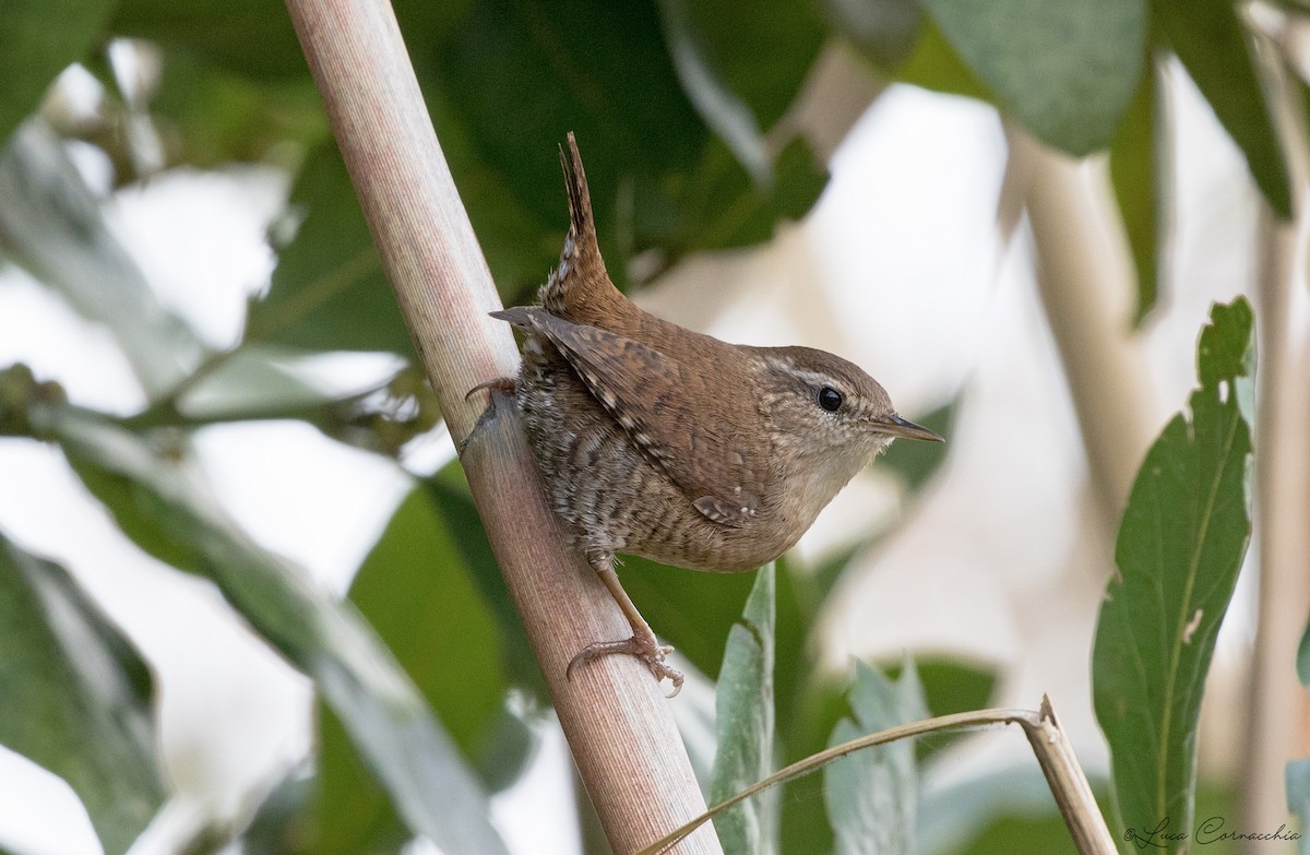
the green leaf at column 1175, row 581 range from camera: 27.0 centimetres
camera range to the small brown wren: 32.8 centimetres
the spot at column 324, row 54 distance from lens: 25.7 centimetres
